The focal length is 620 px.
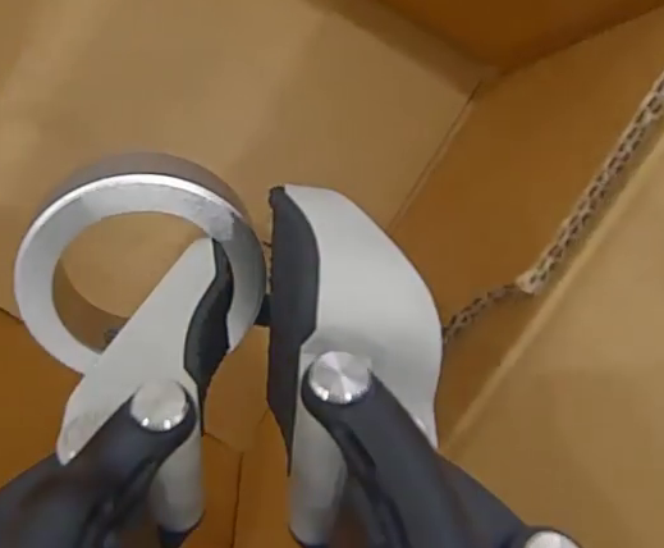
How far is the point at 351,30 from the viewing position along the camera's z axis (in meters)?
0.276

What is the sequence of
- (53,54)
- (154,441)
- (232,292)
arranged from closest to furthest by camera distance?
(154,441) < (232,292) < (53,54)

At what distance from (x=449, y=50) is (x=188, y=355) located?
0.754ft

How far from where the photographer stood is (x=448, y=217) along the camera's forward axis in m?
0.228

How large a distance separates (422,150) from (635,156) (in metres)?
0.153

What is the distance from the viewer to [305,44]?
27.6 cm

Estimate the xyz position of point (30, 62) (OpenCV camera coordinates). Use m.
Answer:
(-0.143, -0.100, 0.267)

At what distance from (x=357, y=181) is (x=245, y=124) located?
5.9 centimetres

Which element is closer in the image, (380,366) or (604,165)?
(380,366)

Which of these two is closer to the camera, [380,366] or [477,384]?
[380,366]

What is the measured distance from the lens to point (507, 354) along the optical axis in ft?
0.478

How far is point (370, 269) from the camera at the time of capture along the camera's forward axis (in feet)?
0.340

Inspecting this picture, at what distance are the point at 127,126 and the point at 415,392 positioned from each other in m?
0.230

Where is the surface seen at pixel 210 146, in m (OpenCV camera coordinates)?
(-0.058, -0.061, 0.281)

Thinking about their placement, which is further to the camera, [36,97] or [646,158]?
[36,97]

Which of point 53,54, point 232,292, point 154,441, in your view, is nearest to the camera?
point 154,441

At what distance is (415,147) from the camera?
288mm

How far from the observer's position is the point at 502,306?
15.7cm

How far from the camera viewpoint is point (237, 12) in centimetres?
27.1

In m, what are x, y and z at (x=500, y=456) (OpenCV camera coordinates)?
(0.037, 0.040, 0.142)

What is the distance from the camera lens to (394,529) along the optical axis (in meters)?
0.075

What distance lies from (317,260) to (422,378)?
2.6cm
